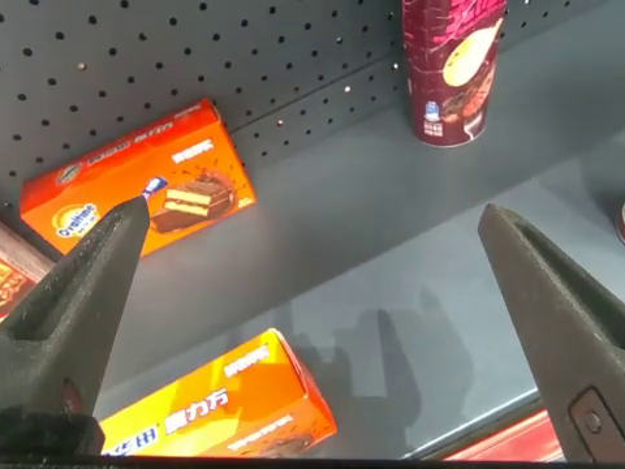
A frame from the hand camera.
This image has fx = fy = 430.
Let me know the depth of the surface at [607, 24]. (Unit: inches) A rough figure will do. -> approximately 19 inches
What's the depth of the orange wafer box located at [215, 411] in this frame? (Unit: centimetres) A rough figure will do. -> approximately 20 centimetres
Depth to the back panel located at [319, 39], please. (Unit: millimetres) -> approximately 380 millimetres
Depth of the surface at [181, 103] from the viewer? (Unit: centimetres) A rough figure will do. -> approximately 37 centimetres
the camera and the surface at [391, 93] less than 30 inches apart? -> yes
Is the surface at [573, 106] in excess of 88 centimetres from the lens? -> no
